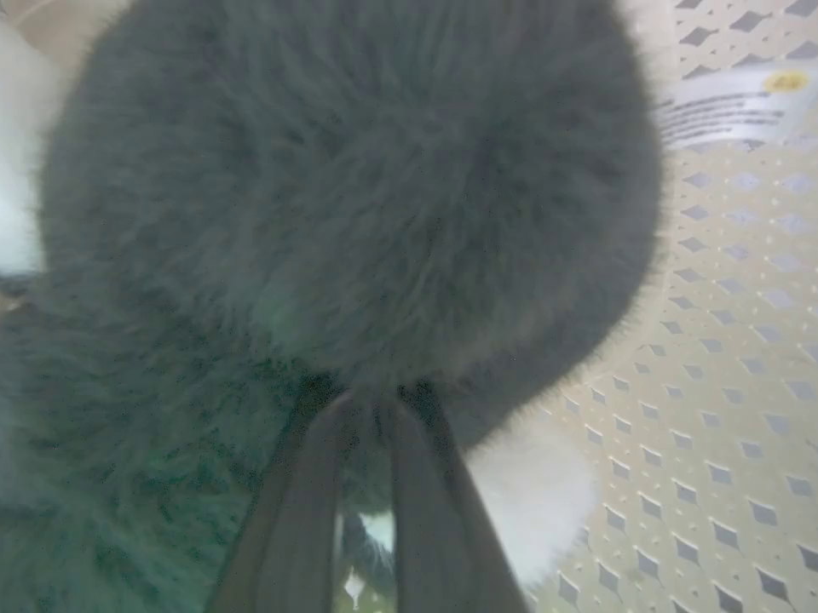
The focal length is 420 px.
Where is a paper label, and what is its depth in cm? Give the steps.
Position in the image: (738, 106)
Edges: (742, 65), (748, 141)
Span in pixels = sqrt((748 - 742)^2 + (141 - 65)^2) = 76 px
True span: about 2.5 cm
Distance = focal length * true span / span in pixels = 420 * 2.5 / 76 = 13.8 cm
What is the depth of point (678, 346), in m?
0.162
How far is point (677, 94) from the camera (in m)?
0.151
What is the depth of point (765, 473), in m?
0.124
